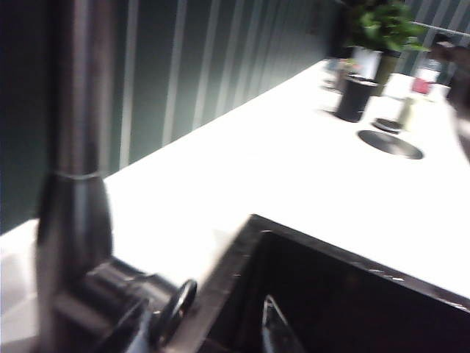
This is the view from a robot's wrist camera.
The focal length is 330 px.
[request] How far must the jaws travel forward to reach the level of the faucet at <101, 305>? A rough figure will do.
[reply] 0.05 m.
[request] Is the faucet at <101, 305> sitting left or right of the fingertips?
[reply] Left.
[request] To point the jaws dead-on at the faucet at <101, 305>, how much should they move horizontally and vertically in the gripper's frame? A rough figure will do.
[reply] Left: 0.06 m; down: 0.05 m.
